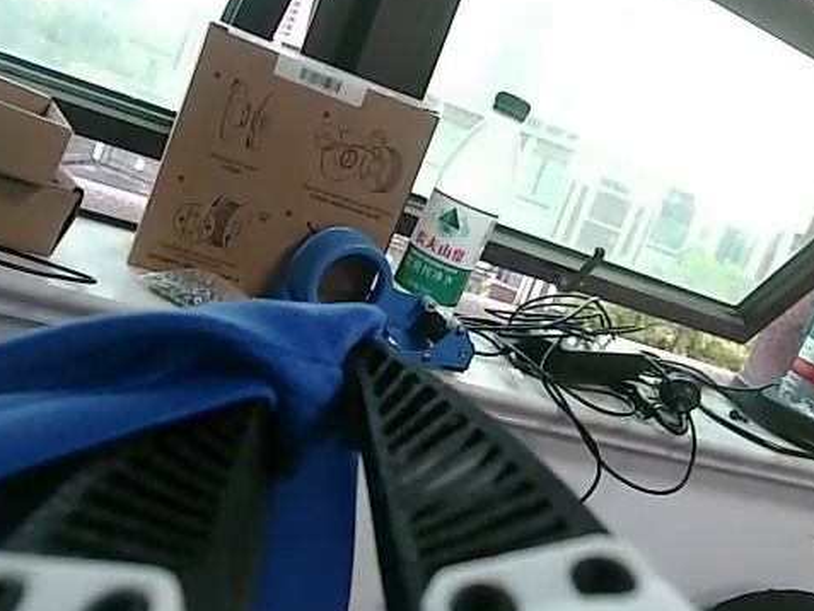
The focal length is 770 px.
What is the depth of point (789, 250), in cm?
119.6
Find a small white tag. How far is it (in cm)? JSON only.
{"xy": [345, 87], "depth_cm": 56.8}
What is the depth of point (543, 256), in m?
0.96
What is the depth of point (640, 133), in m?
1.06
